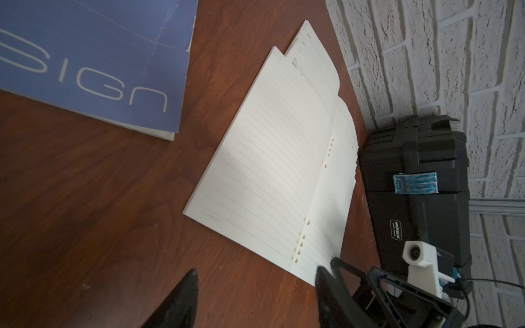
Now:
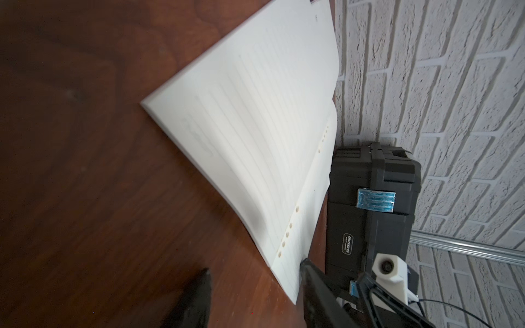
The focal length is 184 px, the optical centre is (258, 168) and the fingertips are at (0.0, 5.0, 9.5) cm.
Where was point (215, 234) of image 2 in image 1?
[236, 258]
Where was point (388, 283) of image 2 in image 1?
[419, 268]
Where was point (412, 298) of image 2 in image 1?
[445, 278]
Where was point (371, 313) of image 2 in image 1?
[383, 299]
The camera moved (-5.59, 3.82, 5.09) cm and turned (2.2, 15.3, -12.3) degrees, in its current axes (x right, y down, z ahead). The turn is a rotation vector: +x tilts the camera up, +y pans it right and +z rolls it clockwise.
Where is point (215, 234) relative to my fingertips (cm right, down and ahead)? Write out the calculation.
Same point in image 1: (236, 258)
Lens distortion: small
Corrected for the turn = (236, 258) rotated by (-2.2, -15.3, 12.3) degrees = (160, 262)
Parallax in x = 160 − 215 = -55 px
Pixels from centre = 160 − 258 = -98 px
Depth = (focal length × move right − pixels from centre × move ahead) / parallax = (184 × (-5.59) − (-98) × 5.09) / (-55) = (-1028.56 − (-498.82)) / (-55) = -529.74 / (-55) = 9.6 cm
Right of the camera ≈ -2.3 cm
Down from the camera ≈ 3.2 cm
From the fingertips = (right, down, depth) − fingertips = (-2.3, 3.2, 9.6) − (0.0, 5.0, 9.5) = (-2.3, -1.8, 0.1) cm
Between the fingers? maybe
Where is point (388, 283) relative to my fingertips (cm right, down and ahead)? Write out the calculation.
Same point in image 1: (419, 268)
Lens distortion: small
Corrected for the turn = (419, 268) rotated by (-2.2, -15.3, 12.3) degrees = (329, 284)
Parallax in x = 329 − 388 = -59 px
Pixels from centre = 329 − 258 = 71 px
Depth = (focal length × move right − pixels from centre × move ahead) / parallax = (184 × (-5.59) − 71 × 5.09) / (-59) = (-1028.56 − 361.39) / (-59) = -1389.95 / (-59) = 23.6 cm
Right of the camera ≈ 16.7 cm
Down from the camera ≈ 13.8 cm
From the fingertips = (right, down, depth) − fingertips = (16.7, 13.8, 23.6) − (0.0, 5.0, 9.5) = (16.7, 8.8, 14.1) cm
Between the fingers? no
